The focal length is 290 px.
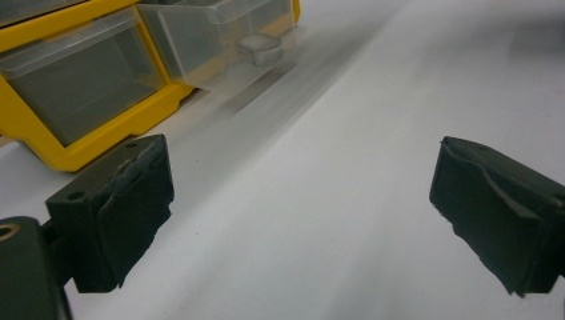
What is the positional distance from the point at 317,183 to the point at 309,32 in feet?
1.08

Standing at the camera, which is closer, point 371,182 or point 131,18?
point 371,182

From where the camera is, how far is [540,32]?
1.058 ft

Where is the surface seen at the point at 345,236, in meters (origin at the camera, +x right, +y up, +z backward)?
(0.036, -0.044, -0.167)

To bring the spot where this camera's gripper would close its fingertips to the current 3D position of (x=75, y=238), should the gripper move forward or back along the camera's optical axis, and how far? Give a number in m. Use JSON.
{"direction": "back", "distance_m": 0.042}

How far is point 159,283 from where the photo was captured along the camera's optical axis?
0.16 meters

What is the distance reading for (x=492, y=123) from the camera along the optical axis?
8.68 inches

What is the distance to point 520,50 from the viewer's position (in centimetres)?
30.0

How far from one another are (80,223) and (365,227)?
14.3 cm

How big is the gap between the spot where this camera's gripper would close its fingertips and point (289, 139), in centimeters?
14.0

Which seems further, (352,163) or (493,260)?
(352,163)

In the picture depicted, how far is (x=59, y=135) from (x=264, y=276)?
0.22 metres

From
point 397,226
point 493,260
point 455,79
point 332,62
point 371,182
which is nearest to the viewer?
point 493,260

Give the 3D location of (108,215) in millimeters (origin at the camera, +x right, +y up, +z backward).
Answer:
(-42, -13, -69)

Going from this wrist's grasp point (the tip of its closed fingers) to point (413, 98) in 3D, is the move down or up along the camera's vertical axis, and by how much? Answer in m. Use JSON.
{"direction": "up", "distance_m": 0.052}

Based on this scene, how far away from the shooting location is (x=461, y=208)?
8.0cm

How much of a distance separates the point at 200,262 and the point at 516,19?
45.9 cm

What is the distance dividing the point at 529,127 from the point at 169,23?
11.75 inches

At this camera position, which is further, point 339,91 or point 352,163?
point 339,91

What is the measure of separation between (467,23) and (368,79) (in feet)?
0.63

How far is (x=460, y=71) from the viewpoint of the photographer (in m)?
0.29

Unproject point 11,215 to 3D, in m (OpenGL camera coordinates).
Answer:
(-0.217, -0.044, -0.230)

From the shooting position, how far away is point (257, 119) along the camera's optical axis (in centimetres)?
28.0

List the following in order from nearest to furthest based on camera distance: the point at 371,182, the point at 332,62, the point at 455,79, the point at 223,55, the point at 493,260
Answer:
the point at 493,260
the point at 371,182
the point at 223,55
the point at 455,79
the point at 332,62

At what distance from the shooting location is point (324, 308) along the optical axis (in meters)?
0.14

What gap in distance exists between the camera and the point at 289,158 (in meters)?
0.23

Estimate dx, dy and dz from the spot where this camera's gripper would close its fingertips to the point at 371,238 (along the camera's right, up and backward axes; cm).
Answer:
(4.5, -4.9, -5.6)
